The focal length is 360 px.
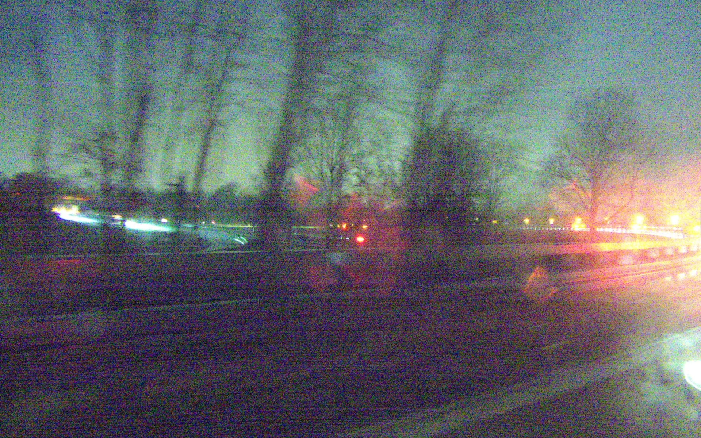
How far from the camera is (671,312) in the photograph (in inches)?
250

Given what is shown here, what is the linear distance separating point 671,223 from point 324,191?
52.5 metres

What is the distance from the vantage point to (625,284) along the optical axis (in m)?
7.65

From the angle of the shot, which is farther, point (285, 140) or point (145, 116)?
point (285, 140)

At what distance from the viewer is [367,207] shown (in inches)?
1106

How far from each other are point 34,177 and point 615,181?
32481 mm

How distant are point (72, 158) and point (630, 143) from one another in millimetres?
35779

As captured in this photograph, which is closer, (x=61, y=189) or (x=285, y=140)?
(x=285, y=140)

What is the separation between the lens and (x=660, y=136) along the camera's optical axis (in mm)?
24877

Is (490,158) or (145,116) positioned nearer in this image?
(145,116)

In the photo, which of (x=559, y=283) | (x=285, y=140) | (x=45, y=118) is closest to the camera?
(x=559, y=283)

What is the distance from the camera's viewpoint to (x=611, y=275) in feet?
21.9

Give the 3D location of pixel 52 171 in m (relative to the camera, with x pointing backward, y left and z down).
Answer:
(-19.53, 16.33, -2.61)

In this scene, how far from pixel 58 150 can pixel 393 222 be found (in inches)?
816

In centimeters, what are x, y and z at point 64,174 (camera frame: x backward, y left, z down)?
(-2054, 1649, -260)

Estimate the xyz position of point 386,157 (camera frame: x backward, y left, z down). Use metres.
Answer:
(-20.93, -1.92, -3.62)

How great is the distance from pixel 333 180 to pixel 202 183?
13.8 metres

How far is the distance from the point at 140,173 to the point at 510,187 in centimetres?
1380

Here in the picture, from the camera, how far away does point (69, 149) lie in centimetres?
2152

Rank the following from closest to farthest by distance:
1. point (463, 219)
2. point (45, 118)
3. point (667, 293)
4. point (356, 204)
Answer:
point (667, 293) < point (45, 118) < point (356, 204) < point (463, 219)

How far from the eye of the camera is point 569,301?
641 cm

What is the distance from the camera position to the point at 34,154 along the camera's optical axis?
1393cm

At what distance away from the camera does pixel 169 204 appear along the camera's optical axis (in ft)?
43.6
